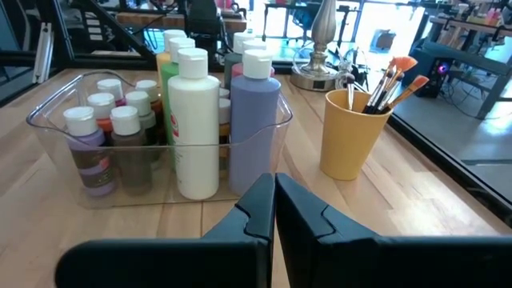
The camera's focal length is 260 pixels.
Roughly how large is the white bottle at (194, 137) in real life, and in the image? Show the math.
True span: about 16.2 cm
Endpoints: (194, 48), (194, 199)
Apparent span = 199 - 48 = 151 px
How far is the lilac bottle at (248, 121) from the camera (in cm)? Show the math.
True span: about 4.2 cm
Endpoints: (231, 120), (273, 124)
Apparent span = sqrt((273 - 231)^2 + (124 - 120)^2) = 42 px
Depth = focal length * true span / apparent span = 260 * 4.2 / 42 = 26.0 cm
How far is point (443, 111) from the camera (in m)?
2.84
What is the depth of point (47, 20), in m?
0.59
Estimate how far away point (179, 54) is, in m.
0.23
